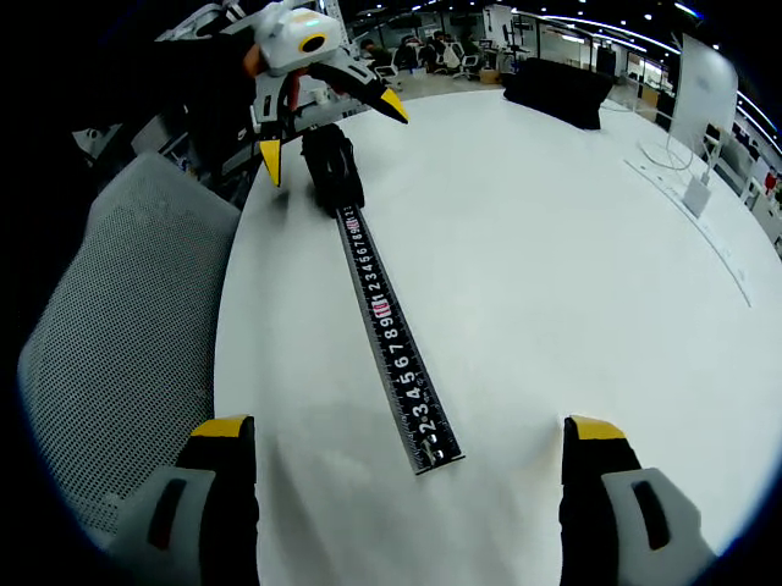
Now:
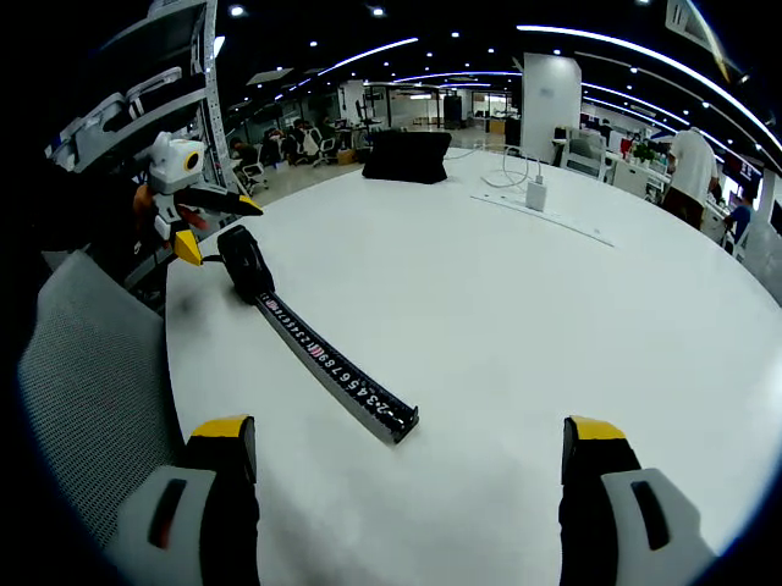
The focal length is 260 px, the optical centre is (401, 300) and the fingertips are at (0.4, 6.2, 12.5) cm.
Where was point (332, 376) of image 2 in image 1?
[387, 356]
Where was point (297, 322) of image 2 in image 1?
[373, 259]
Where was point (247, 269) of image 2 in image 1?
[330, 176]
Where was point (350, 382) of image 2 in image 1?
[404, 373]
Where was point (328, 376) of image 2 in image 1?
[381, 353]
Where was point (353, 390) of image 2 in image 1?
[404, 385]
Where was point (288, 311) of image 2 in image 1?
[369, 239]
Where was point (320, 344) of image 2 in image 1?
[390, 301]
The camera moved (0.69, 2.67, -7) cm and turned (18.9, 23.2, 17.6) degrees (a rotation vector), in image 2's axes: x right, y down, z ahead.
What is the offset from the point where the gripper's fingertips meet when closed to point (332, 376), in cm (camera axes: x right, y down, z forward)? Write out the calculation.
Match in image 1: (387, 356)
Lens distortion: small
With the camera's turn undone = (387, 356) rotated by (-18.9, -23.2, -17.6) degrees = (302, 490)
Disparity in y = 490 - 376 = 114 px
Pixels from centre = 490 - 300 = 190 px
Depth = (focal length * move down - pixels from centre * move ahead) / disparity = (260 * 2.67 - 190 * (-7)) / 114 = (694.2 - (-1330)) / 114 = 2024.2 / 114 = 17.8 cm
Right of the camera ≈ -5.0 cm
Down from the camera ≈ 5.5 cm
Offset = (right, down, depth) - fingertips = (-5.0, 5.5, 17.8) - (0.4, 6.2, 12.5) = (-5.4, -0.7, 5.3) cm
Between the fingers? no
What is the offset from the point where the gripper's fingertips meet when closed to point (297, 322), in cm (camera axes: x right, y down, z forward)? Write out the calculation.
Match in image 1: (373, 259)
Lens distortion: small
With the camera's turn undone = (373, 259) rotated by (-18.9, -23.2, -17.6) degrees = (256, 376)
Disparity in y = 376 - 322 = 54 px
Pixels from centre = 376 - 300 = 76 px
Depth = (focal length * move down - pixels from centre * move ahead) / disparity = (260 * 2.67 - 76 * (-7)) / 54 = (694.2 - (-532)) / 54 = 1226.2 / 54 = 22.7 cm
Right of the camera ≈ -9.7 cm
Down from the camera ≈ 2.1 cm
Offset = (right, down, depth) - fingertips = (-9.7, 2.1, 22.7) - (0.4, 6.2, 12.5) = (-10.1, -4.1, 10.2) cm
Between the fingers? no
